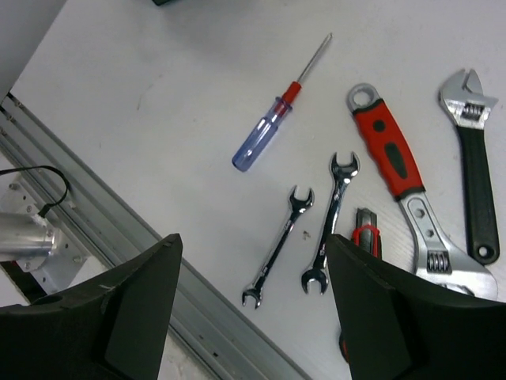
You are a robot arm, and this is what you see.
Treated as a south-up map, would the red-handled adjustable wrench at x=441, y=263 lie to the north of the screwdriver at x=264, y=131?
yes
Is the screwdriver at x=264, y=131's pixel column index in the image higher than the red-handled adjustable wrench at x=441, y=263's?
no
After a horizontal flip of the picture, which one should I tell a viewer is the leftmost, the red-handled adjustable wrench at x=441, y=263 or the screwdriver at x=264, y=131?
the red-handled adjustable wrench
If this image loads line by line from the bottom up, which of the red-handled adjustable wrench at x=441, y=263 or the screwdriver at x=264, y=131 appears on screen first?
the red-handled adjustable wrench
